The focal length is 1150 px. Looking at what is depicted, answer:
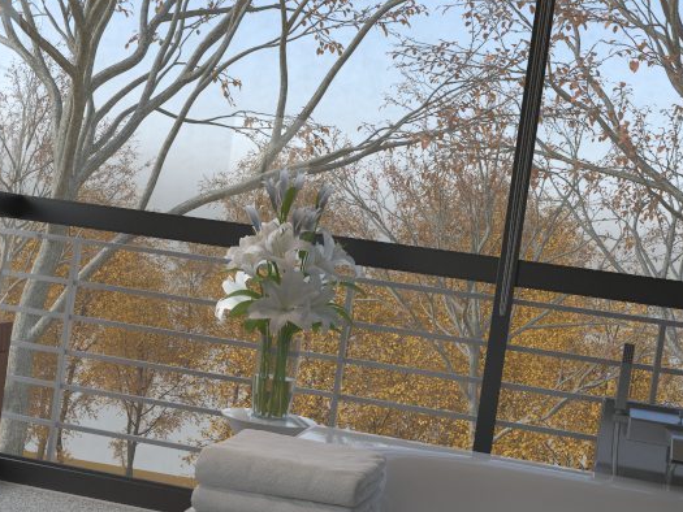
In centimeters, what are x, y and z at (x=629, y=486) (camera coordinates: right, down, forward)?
(78, 63, 319)

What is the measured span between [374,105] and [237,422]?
291cm

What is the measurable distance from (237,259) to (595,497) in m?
1.23

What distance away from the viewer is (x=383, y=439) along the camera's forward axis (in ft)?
11.0

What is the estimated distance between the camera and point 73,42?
19.0 m

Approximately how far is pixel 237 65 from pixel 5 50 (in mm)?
1283

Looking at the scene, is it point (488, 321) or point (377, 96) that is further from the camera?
point (488, 321)

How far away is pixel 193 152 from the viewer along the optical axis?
644cm

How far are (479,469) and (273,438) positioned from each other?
1027 millimetres

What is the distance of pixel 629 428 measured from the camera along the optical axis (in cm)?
331

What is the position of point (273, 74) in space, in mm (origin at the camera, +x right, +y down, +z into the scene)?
(-373, -994, 6338)

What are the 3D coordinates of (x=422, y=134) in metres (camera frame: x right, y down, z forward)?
(1.00, -1.52, 14.57)

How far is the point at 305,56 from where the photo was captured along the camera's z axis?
6.18 metres

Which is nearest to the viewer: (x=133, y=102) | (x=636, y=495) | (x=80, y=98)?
(x=636, y=495)

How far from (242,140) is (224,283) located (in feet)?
8.95

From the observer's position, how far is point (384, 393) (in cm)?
5018

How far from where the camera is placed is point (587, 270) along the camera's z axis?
393 centimetres

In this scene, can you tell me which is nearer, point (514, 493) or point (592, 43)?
point (514, 493)

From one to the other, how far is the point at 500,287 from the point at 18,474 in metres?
1.91

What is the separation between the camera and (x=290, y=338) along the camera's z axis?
367 centimetres

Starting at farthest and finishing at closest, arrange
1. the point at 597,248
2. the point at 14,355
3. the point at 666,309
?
1. the point at 666,309
2. the point at 14,355
3. the point at 597,248

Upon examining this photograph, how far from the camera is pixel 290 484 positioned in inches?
82.9

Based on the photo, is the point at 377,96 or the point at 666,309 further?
the point at 666,309
